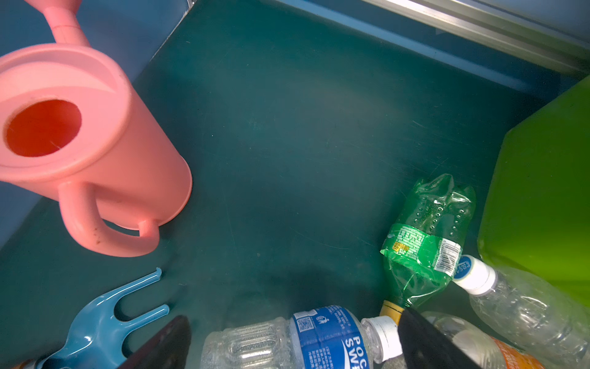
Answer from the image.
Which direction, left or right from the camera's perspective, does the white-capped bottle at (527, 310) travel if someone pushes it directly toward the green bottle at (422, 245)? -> Left.
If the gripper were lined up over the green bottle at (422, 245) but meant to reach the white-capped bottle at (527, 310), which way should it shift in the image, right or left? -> Right.
